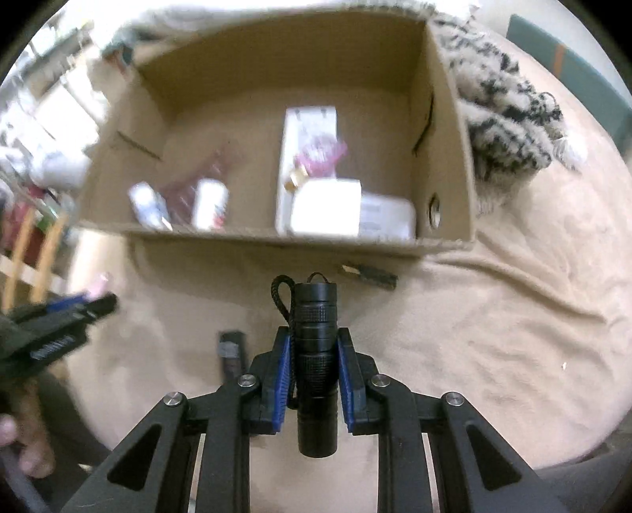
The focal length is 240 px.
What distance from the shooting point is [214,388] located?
0.170 m

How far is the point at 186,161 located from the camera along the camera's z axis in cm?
24.3

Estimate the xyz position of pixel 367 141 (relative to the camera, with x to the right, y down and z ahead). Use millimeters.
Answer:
(50, -113, 215)

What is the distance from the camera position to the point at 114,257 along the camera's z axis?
0.231m

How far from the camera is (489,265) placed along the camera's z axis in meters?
0.184

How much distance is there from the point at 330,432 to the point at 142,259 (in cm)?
25.2

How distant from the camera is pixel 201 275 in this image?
8.19 inches

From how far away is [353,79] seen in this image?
19.2cm

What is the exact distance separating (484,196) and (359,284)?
15.7cm

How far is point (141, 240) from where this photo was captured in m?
0.232

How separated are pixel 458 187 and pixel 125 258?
33.3 centimetres

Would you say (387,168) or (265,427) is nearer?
(265,427)

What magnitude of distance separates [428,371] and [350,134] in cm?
22.5

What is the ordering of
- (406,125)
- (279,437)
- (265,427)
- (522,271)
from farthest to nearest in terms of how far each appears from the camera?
(406,125)
(522,271)
(279,437)
(265,427)

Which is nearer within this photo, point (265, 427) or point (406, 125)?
point (265, 427)

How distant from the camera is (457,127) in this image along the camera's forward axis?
0.394 ft

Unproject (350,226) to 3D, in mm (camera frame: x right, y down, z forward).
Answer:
(23, -21, 166)

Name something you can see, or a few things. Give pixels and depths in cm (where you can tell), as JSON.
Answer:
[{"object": "blanket", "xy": [495, 316], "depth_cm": 16.8}, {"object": "pink perfume bottle", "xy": [320, 158], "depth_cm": 19.9}, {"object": "small dark metallic tube", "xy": [372, 276], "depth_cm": 19.2}, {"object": "black-and-white patterned throw", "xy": [510, 109]}, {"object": "cardboard box", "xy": [245, 236]}, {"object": "black flashlight", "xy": [316, 355], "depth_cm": 10.0}]
